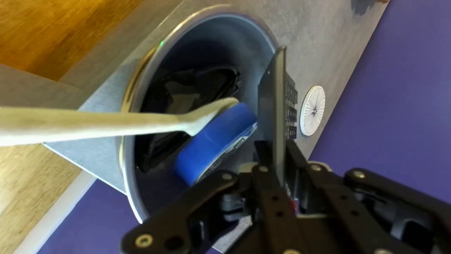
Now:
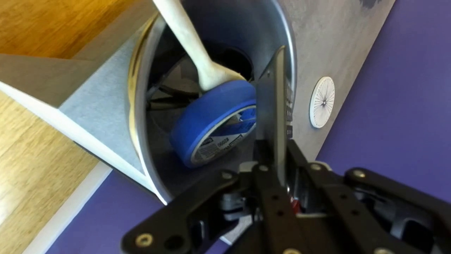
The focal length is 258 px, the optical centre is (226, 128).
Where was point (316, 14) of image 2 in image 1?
[307, 26]
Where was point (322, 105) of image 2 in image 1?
[313, 113]
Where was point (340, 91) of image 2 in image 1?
[331, 97]
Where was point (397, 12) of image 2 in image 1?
[389, 17]
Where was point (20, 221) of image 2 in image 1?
[10, 222]
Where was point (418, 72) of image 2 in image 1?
[407, 80]
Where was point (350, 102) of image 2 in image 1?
[340, 108]
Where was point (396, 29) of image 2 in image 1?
[387, 35]
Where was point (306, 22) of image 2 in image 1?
[297, 35]
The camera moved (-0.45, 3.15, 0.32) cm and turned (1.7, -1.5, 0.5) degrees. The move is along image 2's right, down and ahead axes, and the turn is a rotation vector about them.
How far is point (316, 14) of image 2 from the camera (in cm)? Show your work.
In image 1: (307, 26)
Lens distortion: small
Corrected for the turn = (307, 26) rotated by (-1.7, 1.5, -0.5) degrees = (313, 33)
Disparity in y = 33 - 14 = 19 px
Pixels from centre = 33 - 128 = -95 px
Depth = (focal length × move down - pixels from centre × move ahead) / disparity = (258 × 3.15 - (-95) × 0.32) / 19 = (812.7 - (-30.4)) / 19 = 843.1 / 19 = 44.4 cm
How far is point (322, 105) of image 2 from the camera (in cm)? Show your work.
In image 1: (313, 113)
Lens distortion: small
Corrected for the turn = (313, 113) rotated by (-1.7, 1.5, -0.5) degrees = (320, 120)
Disparity in y = 120 - 105 = 15 px
Pixels from centre = 120 - 128 = -8 px
Depth = (focal length × move down - pixels from centre × move ahead) / disparity = (258 × 3.15 - (-8) × 0.32) / 15 = (812.7 - (-2.56)) / 15 = 815.26 / 15 = 54.4 cm
